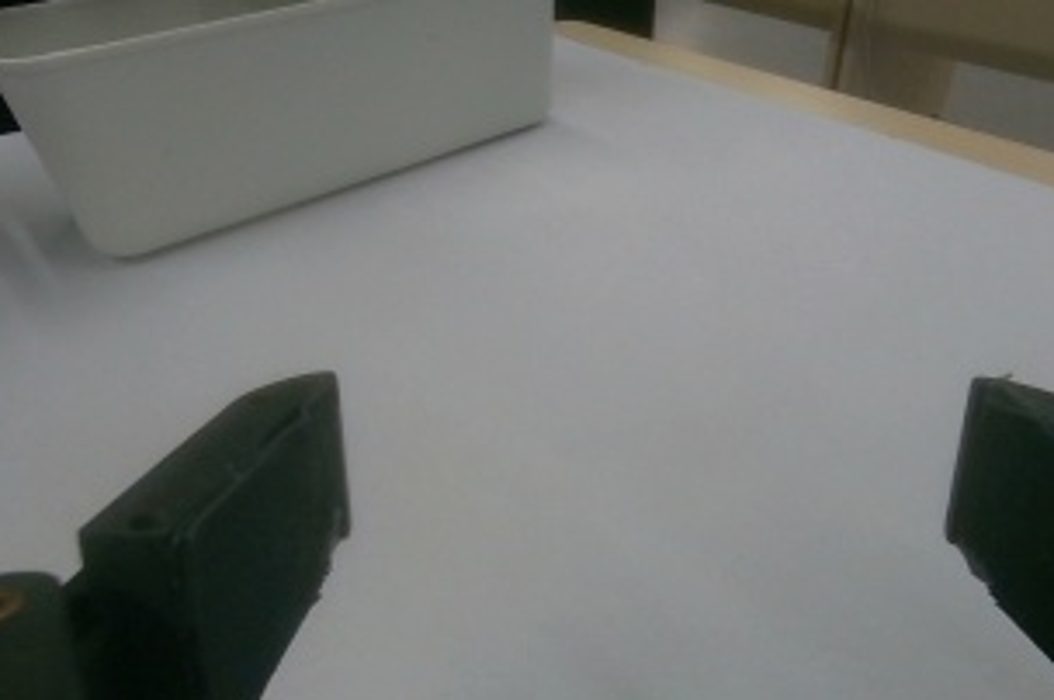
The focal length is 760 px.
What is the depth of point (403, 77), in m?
0.386
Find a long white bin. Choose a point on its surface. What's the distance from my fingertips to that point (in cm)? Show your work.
Where the fingertips would meet: at (637, 403), depth ≈ 11.2 cm
Long white bin: at (223, 91), depth ≈ 33.7 cm
Ahead = object depth − fingertip depth = 33.7 − 11.2 = 22.5 cm
Right of the fingertips ≈ -16.8 cm
Down from the fingertips ≈ -12.7 cm
Distance = √(ahead² + right² + down²) = √(22.5² + (-16.8)² + (-12.7)²) = 30.8 cm
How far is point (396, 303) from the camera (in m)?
0.322
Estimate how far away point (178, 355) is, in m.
0.298
